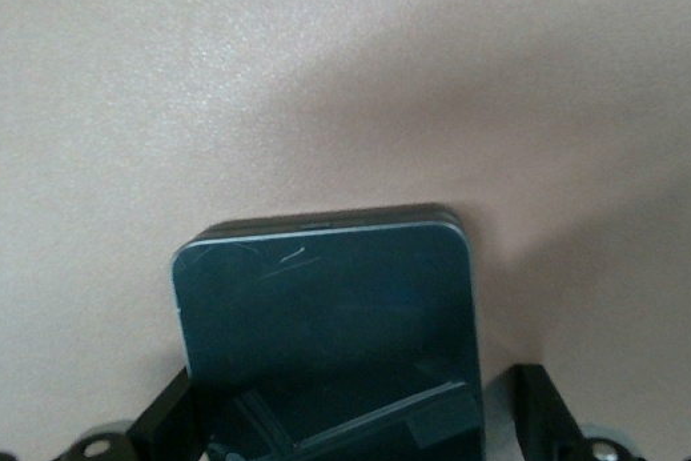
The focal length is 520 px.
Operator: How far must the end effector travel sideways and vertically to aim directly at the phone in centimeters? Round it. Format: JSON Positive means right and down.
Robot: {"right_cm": -1, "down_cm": -3}
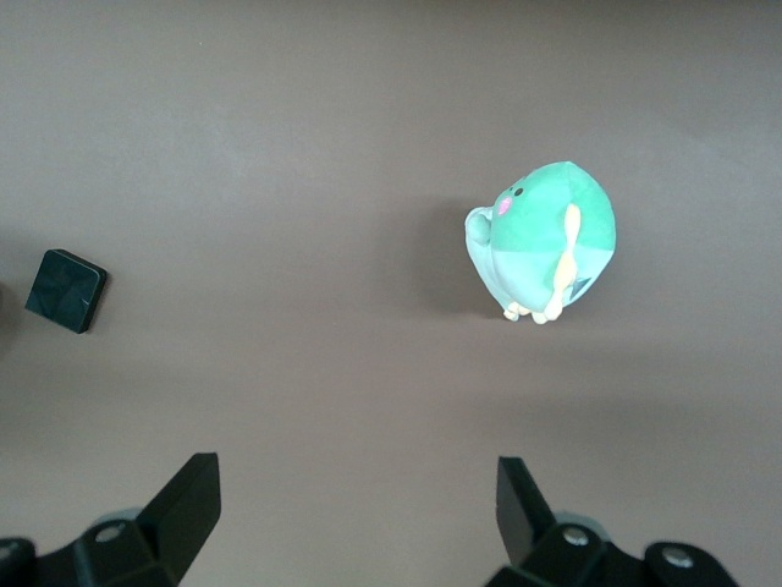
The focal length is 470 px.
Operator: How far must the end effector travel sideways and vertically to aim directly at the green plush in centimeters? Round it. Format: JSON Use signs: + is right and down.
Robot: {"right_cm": 13, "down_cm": -7}
